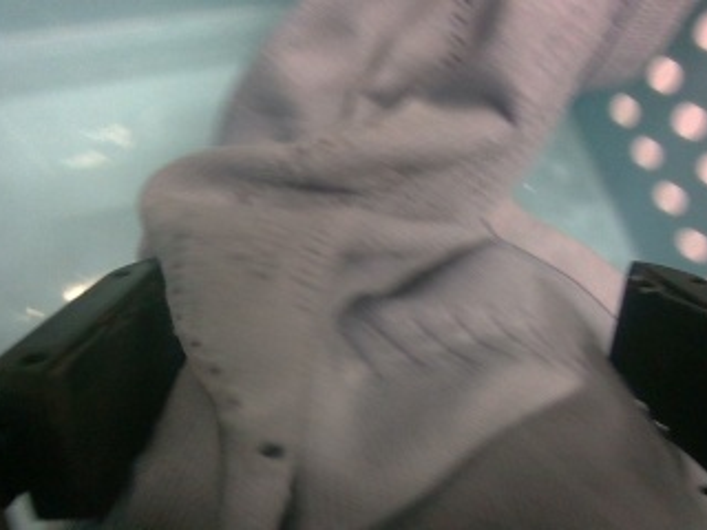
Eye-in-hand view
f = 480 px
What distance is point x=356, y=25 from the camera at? 10 cm.
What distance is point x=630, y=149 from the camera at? 15 cm.
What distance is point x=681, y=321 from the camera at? 8 cm.
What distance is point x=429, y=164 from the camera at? 9 cm.
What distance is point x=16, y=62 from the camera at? 14 cm.
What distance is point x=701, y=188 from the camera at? 13 cm.
